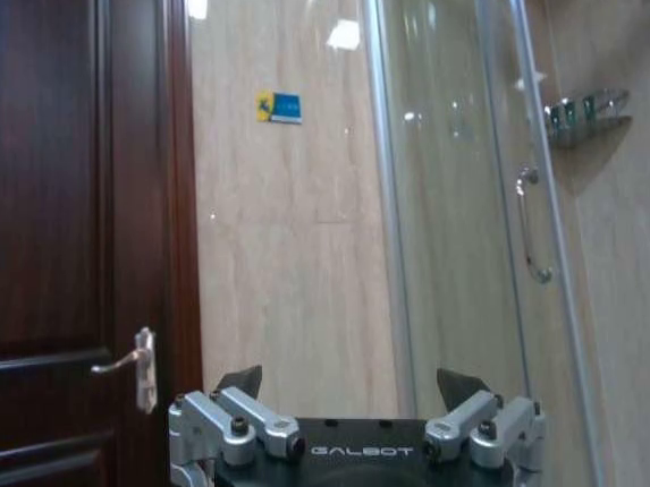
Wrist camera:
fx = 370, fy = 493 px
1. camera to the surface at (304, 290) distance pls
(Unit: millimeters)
Approximately 946 mm
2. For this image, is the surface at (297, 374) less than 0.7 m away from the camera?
No
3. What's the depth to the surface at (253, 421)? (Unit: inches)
Approximately 5.6 in
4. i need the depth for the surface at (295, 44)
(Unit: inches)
Approximately 41.3 in
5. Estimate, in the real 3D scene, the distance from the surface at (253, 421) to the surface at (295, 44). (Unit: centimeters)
Approximately 102.5 cm
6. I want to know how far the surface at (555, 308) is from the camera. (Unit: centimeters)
Approximately 64.1 cm
